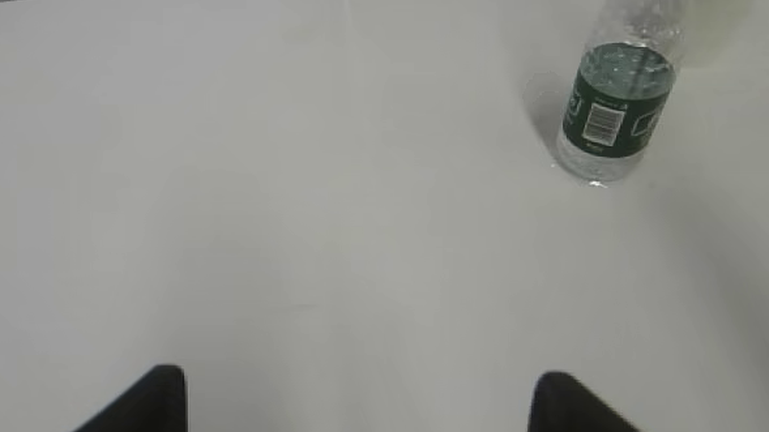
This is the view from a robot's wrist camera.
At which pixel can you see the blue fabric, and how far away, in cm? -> I don't see the blue fabric anywhere in the frame.
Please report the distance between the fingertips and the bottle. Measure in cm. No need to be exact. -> It's 36 cm.
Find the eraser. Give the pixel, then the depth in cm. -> This photo doesn't show any eraser.
